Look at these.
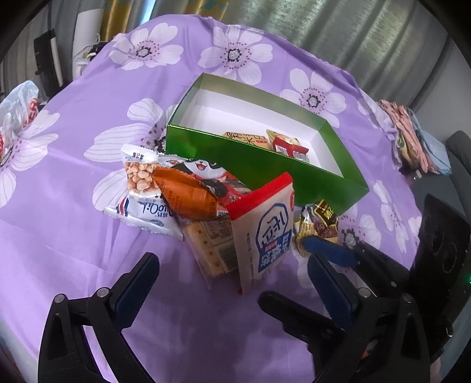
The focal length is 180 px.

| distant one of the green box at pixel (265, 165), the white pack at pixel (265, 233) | green box |
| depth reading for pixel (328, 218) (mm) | 173 |
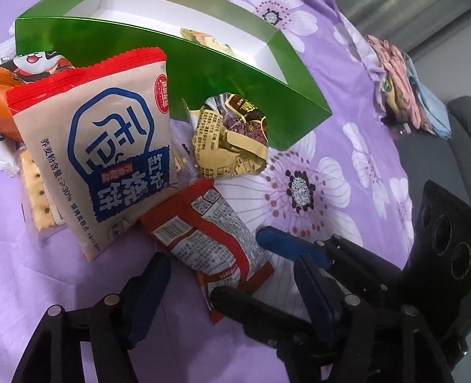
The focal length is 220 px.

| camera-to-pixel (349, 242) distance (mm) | 165 |
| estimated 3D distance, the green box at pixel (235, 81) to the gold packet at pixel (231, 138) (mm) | 51 |
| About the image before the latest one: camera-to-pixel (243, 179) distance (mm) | 196 |
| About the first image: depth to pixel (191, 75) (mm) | 402 |
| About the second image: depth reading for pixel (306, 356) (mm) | 72 |
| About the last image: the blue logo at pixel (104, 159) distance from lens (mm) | 76 |
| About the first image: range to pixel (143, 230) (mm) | 147 |
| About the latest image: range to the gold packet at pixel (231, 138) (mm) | 122 |
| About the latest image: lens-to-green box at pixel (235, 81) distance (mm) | 141 |
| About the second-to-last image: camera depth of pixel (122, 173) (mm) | 176 |
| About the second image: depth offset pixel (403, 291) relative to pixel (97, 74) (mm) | 45 |
